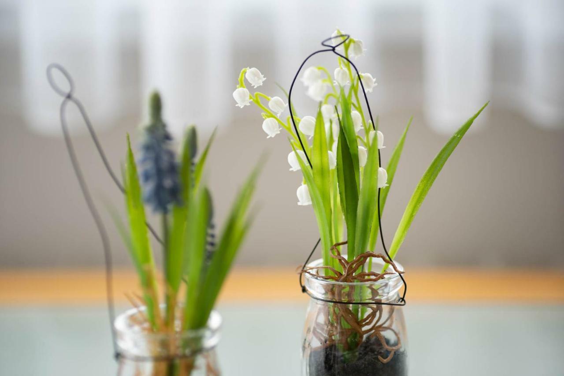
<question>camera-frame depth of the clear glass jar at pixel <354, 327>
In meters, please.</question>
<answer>Roughly 0.499 m</answer>
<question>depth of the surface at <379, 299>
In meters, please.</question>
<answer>Roughly 0.499 m</answer>
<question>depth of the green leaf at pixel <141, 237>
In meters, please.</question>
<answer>Roughly 0.472 m</answer>
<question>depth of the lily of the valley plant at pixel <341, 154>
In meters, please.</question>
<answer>Roughly 0.499 m</answer>
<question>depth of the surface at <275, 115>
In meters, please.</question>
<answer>Roughly 0.522 m</answer>
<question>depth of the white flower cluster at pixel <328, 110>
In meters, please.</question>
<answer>Roughly 0.527 m</answer>
